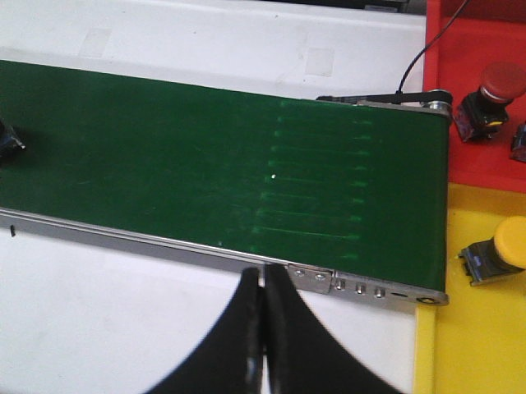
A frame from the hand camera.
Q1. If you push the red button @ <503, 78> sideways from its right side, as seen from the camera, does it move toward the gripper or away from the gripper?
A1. Toward the gripper.

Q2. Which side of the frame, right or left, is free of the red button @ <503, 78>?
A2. Left.

